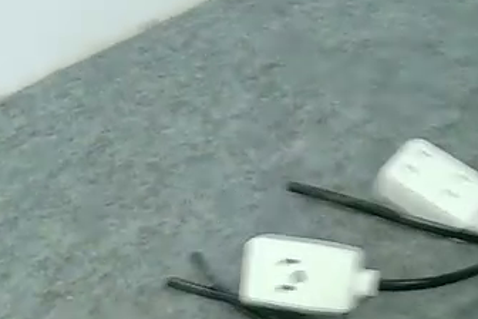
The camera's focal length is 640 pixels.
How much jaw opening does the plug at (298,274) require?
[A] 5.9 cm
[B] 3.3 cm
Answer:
B
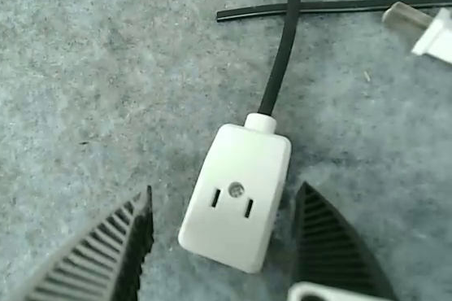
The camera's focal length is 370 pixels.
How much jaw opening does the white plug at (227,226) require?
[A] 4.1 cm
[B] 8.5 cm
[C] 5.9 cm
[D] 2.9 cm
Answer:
D
